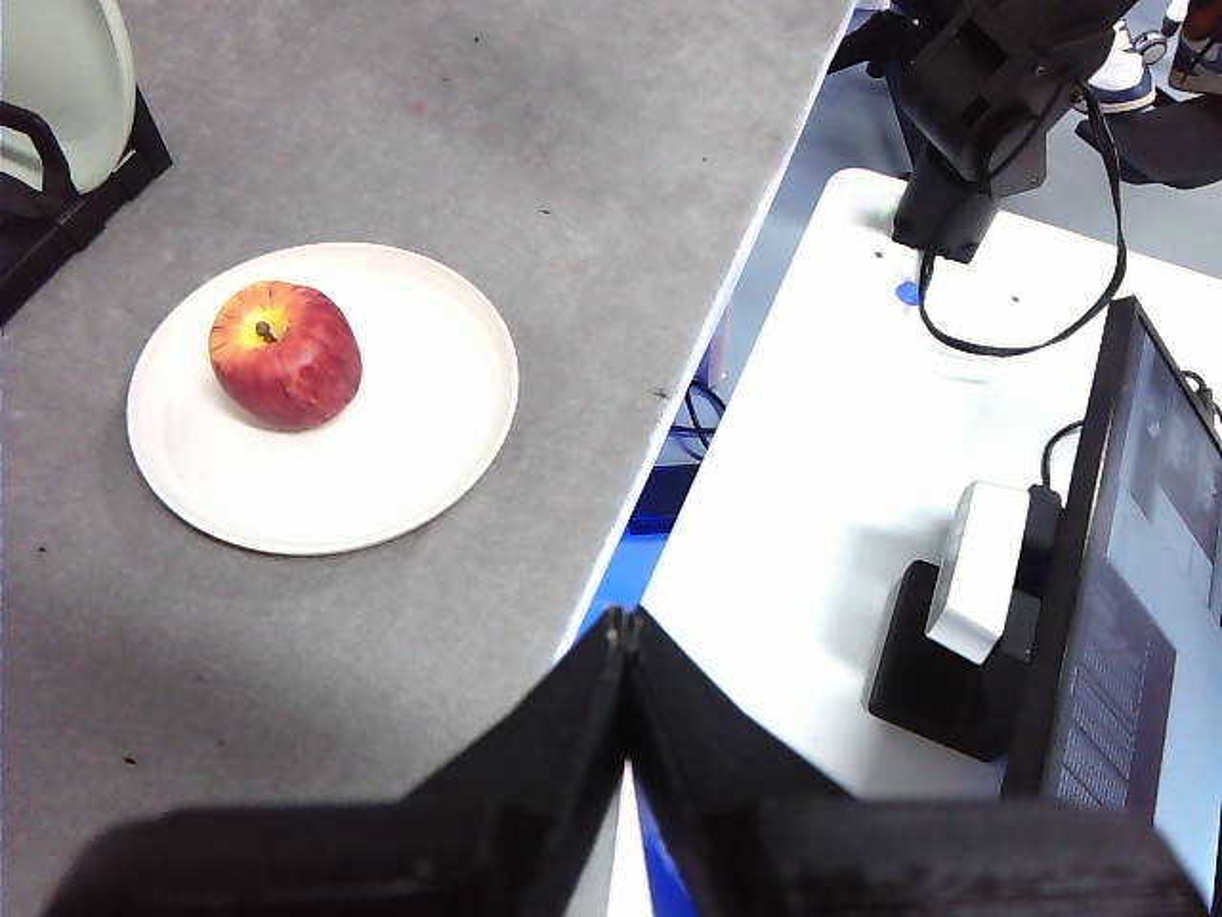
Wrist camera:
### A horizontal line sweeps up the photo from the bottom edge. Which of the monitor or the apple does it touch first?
The monitor

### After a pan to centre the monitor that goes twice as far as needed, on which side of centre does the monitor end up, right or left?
Left

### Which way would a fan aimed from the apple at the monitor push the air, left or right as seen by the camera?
Right

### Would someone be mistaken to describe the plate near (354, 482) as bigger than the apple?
No

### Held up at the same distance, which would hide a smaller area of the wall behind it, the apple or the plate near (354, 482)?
The apple

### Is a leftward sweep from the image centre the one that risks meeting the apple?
Yes

